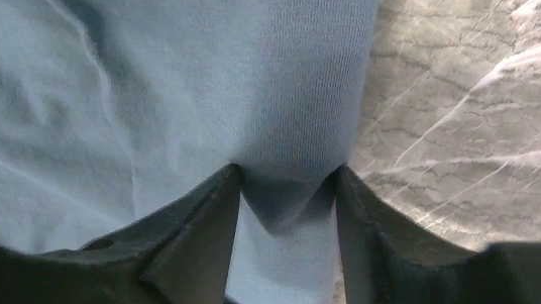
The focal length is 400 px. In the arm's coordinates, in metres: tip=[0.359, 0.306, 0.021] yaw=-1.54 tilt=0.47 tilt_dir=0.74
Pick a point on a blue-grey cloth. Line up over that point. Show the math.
Blue-grey cloth: pixel (182, 35)
Spot straight below the gripper: (286, 174)
Gap right in the image: about -0.035 m
Gap up in the image: about 0.050 m
Image right, in the arm's axes = (cos(yaw), sin(yaw)) = (cos(-1.54), sin(-1.54)) = (0.031, -1.000)
Image up, in the arm's axes = (-sin(yaw), cos(yaw)) = (1.000, 0.031)
Move = gap right * image right + gap up * image up = -0.035 * (0.031, -1.000) + 0.050 * (1.000, 0.031) = (0.049, 0.037) m
New position = tip + move = (0.359, 0.306) + (0.049, 0.037) = (0.408, 0.343) m
Distance to move = sqrt(0.049^2 + 0.037^2) = 0.061 m
Lined up before moving (within 0.02 m)? 0.061 >= 0.02, so no
